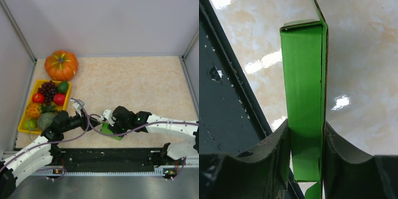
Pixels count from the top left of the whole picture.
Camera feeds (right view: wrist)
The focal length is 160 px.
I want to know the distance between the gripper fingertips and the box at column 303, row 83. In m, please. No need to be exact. 0.06 m
